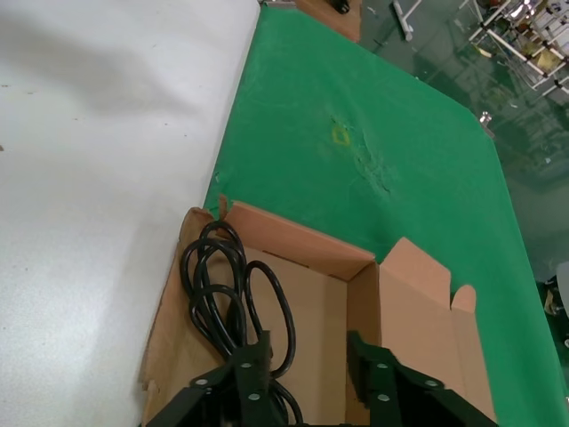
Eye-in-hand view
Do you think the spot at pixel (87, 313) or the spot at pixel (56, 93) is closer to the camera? The spot at pixel (87, 313)
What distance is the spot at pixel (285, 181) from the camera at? 45.2 cm
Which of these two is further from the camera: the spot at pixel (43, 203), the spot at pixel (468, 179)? The spot at pixel (468, 179)
